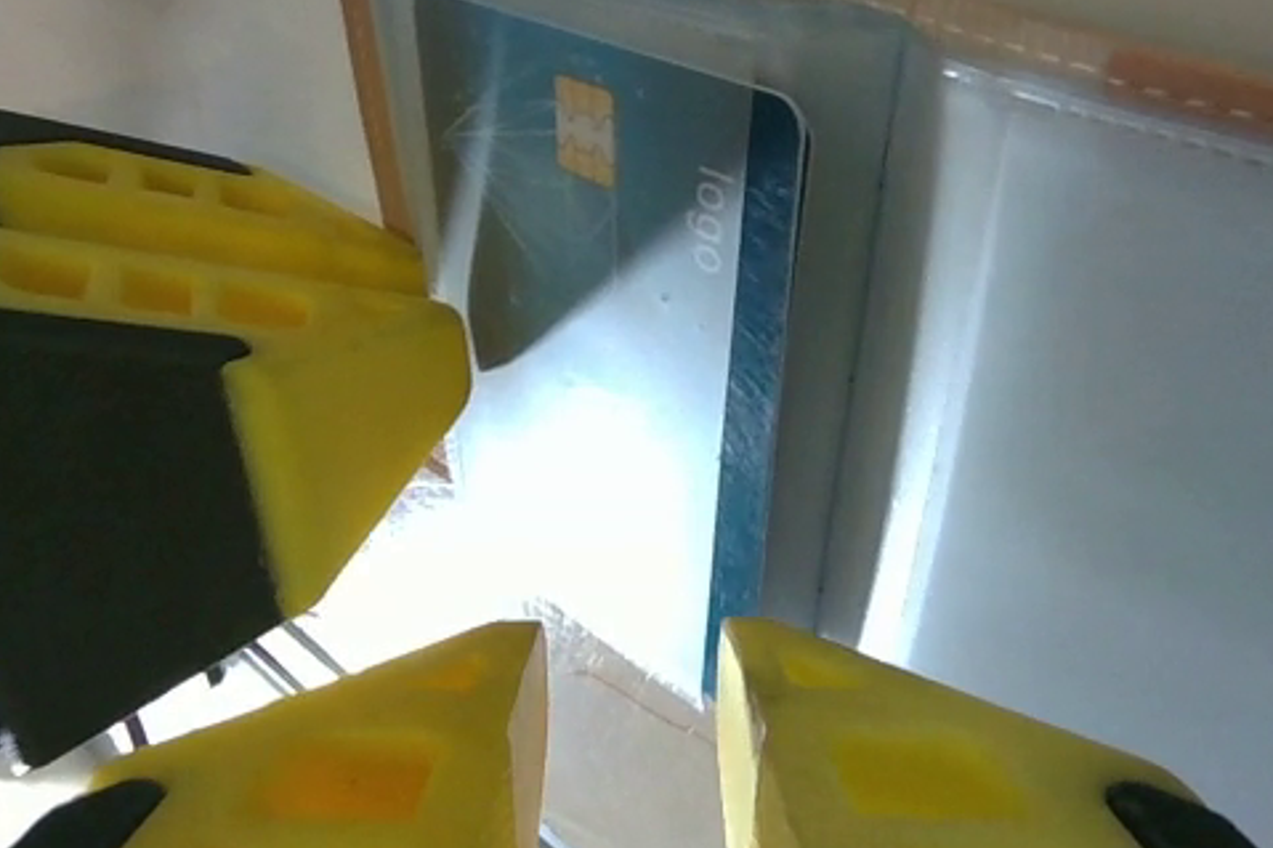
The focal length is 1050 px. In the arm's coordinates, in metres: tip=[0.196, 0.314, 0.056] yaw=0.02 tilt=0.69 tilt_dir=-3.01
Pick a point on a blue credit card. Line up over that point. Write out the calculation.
Blue credit card: at (615, 184)
Where the gripper would land: (821, 485)
Error right in the image ≈ -0.029 m
Error up in the image ≈ 0.029 m
Image right, in the arm's axes = (cos(yaw), sin(yaw)) = (cos(0.02), sin(0.02)) = (1.000, 0.020)
Image up, in the arm's axes = (-sin(yaw), cos(yaw)) = (-0.020, 1.000)
Move = error right * image right + error up * image up = -0.029 * (1.000, 0.020) + 0.029 * (-0.020, 1.000) = (-0.030, 0.028) m
New position = tip + move = (0.196, 0.314) + (-0.030, 0.028) = (0.166, 0.342) m
Length of the move = sqrt((-0.030)^2 + 0.028^2) = 0.041 m
Lined up before moving (within 0.02 m)? 0.041 >= 0.02, so no
